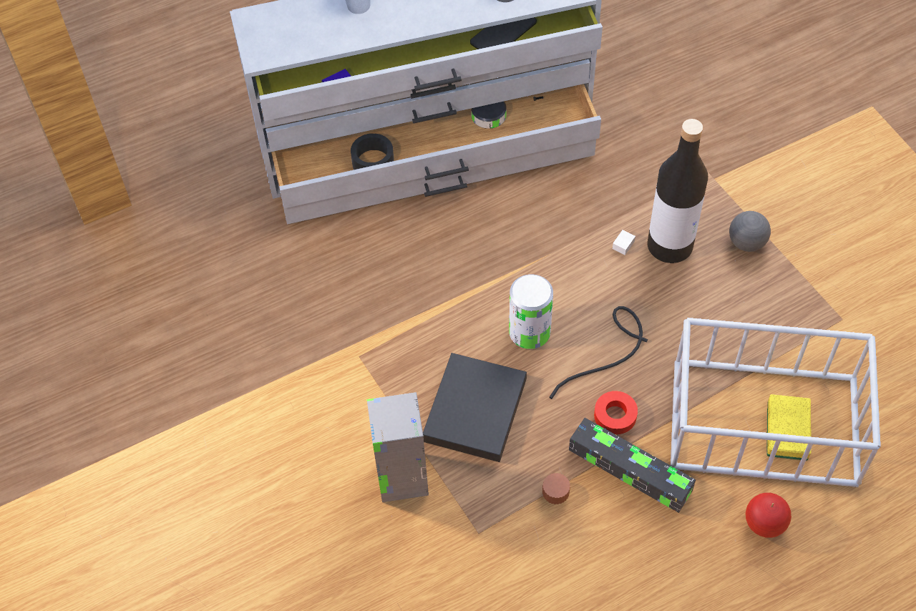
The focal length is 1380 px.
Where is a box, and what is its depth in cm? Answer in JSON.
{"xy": [474, 407], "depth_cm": 209.5}
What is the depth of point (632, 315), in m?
2.20
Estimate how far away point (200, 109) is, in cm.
350.2
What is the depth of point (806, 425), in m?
2.07
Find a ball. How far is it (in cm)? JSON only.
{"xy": [750, 231], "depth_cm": 221.8}
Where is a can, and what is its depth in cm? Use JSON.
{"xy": [530, 311], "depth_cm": 207.9}
